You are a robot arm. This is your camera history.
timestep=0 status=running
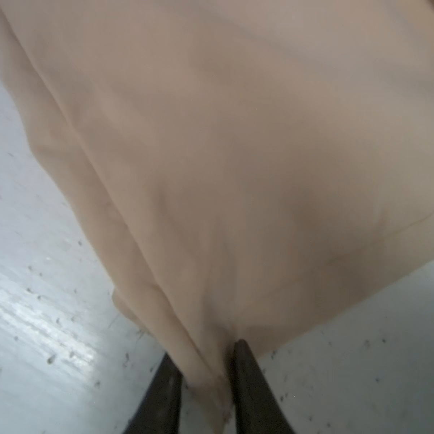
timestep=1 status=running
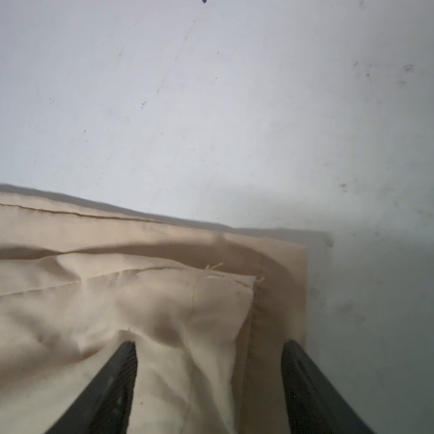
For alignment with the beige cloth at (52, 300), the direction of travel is left.
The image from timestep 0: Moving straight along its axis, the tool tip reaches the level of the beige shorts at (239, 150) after 44 mm.
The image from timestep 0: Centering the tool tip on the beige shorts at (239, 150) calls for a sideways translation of 14 mm right.
